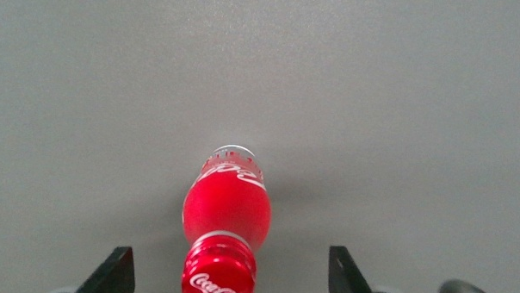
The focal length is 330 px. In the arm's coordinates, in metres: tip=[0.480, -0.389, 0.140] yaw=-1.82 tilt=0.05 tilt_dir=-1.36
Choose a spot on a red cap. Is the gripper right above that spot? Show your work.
Red cap: pixel (219, 279)
Where the gripper would land: (227, 252)
Offset right in the image ~ -0.002 m
Offset up in the image ~ 0.011 m (measured parallel to the ground, though from here the point appears below the landing spot)
Image right, in the arm's axes = (cos(yaw), sin(yaw)) = (cos(-1.82), sin(-1.82)) = (-0.247, -0.969)
Image up, in the arm's axes = (-sin(yaw), cos(yaw)) = (0.969, -0.247)
Move = offset right * image right + offset up * image up = -0.002 * (-0.247, -0.969) + 0.011 * (0.969, -0.247) = (0.011, -0.001) m
Target = tip + move = (0.480, -0.389) + (0.011, -0.001) = (0.491, -0.390) m
Length of the move = sqrt(0.011**2 + (-0.001)**2) = 0.011 m
Lined up (within 0.02 m)? 0.011 < 0.02, so yes
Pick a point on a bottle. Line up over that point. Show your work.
Bottle: pixel (225, 215)
Where the gripper would land: (227, 252)
Offset right in the image ~ 0.000 m
Offset up in the image ~ 0.017 m
Image right, in the arm's axes = (cos(yaw), sin(yaw)) = (cos(-1.82), sin(-1.82)) = (-0.247, -0.969)
Image up, in the arm's axes = (-sin(yaw), cos(yaw)) = (0.969, -0.247)
Move = offset right * image right + offset up * image up = 0.000 * (-0.247, -0.969) + 0.017 * (0.969, -0.247) = (0.016, -0.004) m
Target = tip + move = (0.480, -0.389) + (0.016, -0.004) = (0.496, -0.393) m
Length of the move = sqrt(0.016**2 + (-0.004)**2) = 0.016 m
Lined up to begin with (within 0.02 m)? 0.016 < 0.02, so yes
